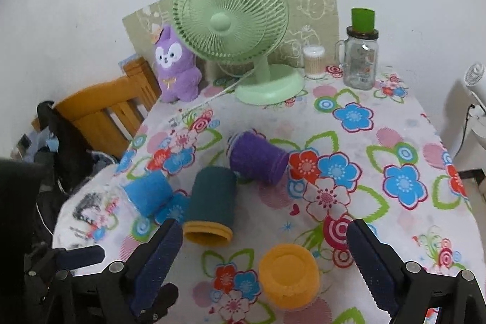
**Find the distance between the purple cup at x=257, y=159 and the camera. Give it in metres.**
That's 0.310 metres.

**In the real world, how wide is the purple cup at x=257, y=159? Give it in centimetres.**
8.8 centimetres

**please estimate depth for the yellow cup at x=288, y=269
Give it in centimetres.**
Estimated at 17.9 centimetres.

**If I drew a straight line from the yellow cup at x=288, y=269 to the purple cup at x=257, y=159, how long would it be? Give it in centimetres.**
roughly 16.8 centimetres

